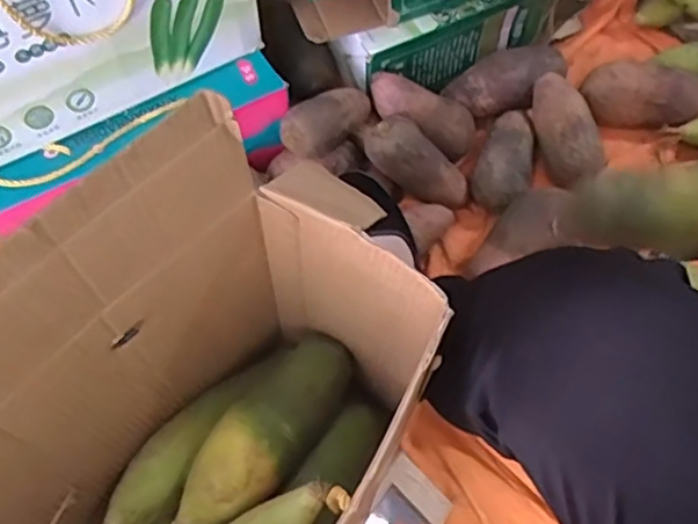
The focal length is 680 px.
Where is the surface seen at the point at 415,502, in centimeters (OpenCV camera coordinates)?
(6.3, 22.7, 63.8)

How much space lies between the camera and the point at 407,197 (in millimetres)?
824

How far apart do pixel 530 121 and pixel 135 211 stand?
618 mm

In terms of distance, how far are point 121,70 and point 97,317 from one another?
403 mm

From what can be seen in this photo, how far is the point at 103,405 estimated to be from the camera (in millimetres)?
423

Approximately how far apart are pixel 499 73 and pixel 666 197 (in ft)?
1.57

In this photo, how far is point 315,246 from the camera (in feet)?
1.38

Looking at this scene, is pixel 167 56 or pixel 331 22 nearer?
pixel 167 56

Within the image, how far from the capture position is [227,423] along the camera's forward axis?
46.1cm

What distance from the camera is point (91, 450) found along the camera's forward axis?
1.452ft

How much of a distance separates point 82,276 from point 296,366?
20.4 cm

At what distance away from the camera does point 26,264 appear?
29.4cm

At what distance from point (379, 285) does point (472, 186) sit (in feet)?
1.45

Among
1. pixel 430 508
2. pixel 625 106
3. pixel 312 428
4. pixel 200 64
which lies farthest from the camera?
pixel 625 106

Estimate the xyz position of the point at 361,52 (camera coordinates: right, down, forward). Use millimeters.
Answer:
(14, -247, 797)

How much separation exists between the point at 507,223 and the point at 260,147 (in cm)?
29.8

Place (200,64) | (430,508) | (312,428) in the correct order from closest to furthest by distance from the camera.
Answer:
(312,428)
(430,508)
(200,64)

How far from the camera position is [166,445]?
0.48 m

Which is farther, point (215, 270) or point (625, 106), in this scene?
point (625, 106)

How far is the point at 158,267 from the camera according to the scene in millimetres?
377

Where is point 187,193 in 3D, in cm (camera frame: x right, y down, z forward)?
(-8.4, -3.6, 35.2)

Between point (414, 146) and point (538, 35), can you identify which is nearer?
point (414, 146)

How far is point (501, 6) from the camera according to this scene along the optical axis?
81.1 centimetres
